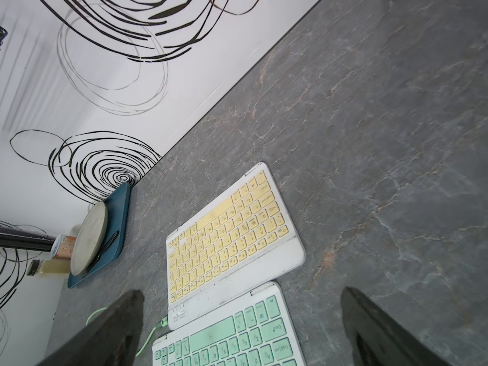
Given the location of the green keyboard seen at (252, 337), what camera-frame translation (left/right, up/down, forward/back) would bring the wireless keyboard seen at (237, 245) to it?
right by 1.8 centimeters, down by 8.1 centimeters and back by 5.5 centimeters

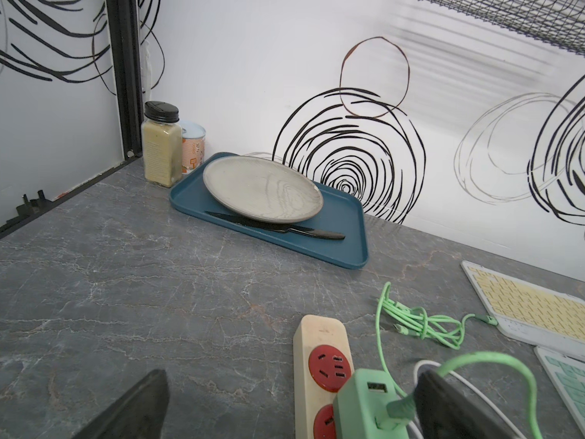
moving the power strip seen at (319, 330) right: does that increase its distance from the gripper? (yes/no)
yes

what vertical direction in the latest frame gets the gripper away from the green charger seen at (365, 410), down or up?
up

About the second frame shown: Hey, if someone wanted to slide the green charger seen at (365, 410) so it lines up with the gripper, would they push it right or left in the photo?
left

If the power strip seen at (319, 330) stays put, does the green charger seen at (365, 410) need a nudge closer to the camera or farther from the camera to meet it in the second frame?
farther

